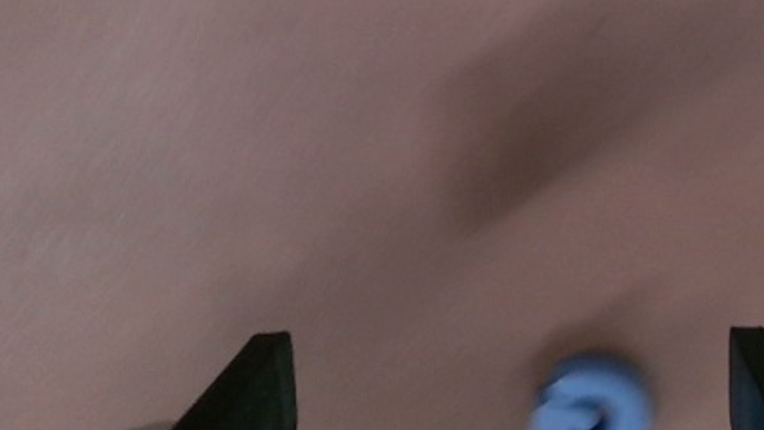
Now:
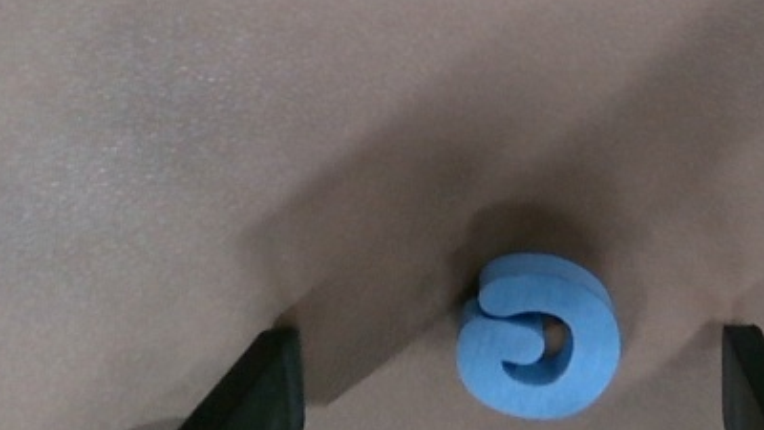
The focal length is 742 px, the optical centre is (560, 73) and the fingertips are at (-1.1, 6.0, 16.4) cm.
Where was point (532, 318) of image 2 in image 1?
[583, 407]
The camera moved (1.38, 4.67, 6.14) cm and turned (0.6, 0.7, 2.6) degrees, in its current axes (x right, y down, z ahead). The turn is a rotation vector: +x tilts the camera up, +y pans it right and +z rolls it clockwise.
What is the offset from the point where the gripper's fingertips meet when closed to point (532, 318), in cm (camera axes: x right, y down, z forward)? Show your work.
Same point in image 1: (583, 407)
Lens distortion: small
Corrected for the turn = (583, 407) rotated by (-0.6, -0.7, -2.6) degrees = (589, 415)
Disparity in y = 415 - 318 = 97 px
Pixels from centre = 415 - 73 = 342 px
Depth = (focal length * move down - pixels from centre * move ahead) / disparity = (742 * 4.67 - 342 * 6.14) / 97 = (3465.14 - 2099.88) / 97 = 1365.26 / 97 = 14.1 cm
Right of the camera = (x - centre x) * depth / focal length = (532 - 560) * 14.1 / 742 = -0.5 cm
Down from the camera = (y - centre y) * depth / focal length = (318 - 73) * 14.1 / 742 = 4.7 cm
Offset = (right, down, depth) - fingertips = (-0.5, 4.7, 14.1) - (-1.1, 6.0, 16.4) = (0.6, -1.3, -2.3) cm
Between the fingers? maybe
